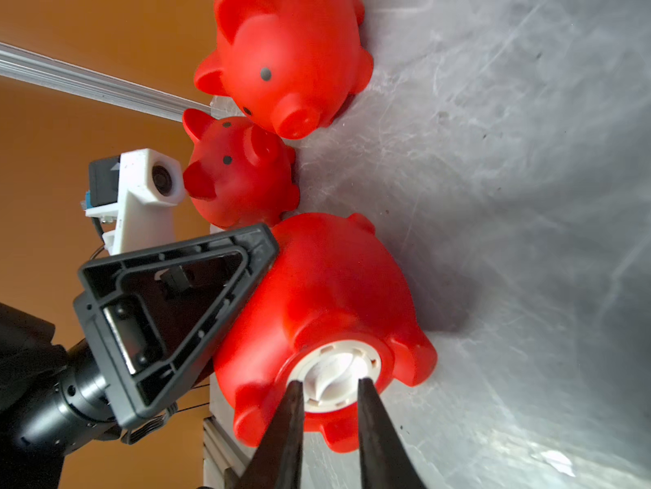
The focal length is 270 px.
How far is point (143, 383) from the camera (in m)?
0.111
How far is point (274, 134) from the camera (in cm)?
25.9
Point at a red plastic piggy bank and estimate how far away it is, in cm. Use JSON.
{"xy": [288, 62], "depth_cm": 16.7}
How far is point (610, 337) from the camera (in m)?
0.098
